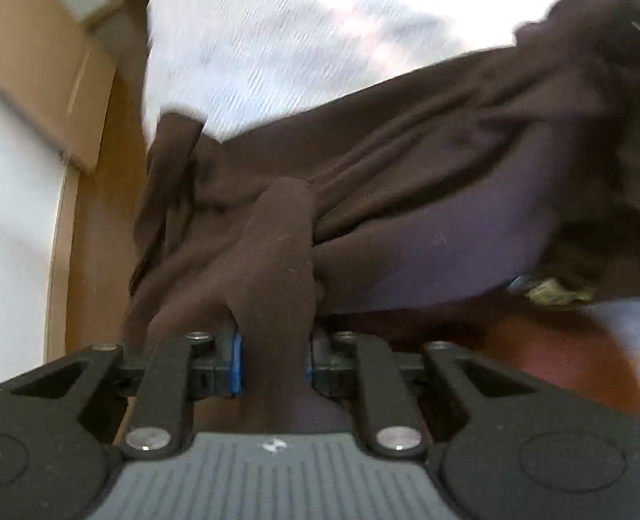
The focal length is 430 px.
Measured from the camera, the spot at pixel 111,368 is 0.085 metres away.
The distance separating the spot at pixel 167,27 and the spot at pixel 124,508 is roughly 0.593 metres.
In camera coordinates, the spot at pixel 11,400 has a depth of 0.065 metres.
